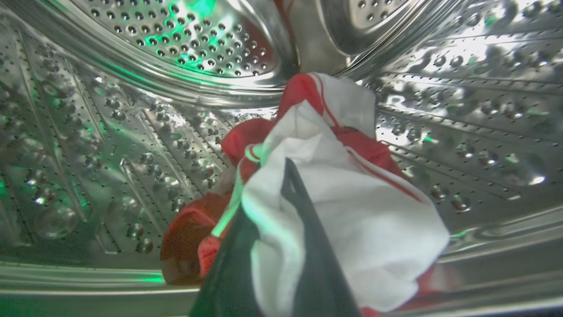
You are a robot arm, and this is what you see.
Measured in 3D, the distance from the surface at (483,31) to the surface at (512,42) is 36 mm.
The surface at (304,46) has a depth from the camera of 310 mm.
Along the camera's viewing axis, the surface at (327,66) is 332 mm out.
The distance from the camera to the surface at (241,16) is 281 mm.
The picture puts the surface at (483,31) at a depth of 230 mm.
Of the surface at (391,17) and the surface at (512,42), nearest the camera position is the surface at (512,42).
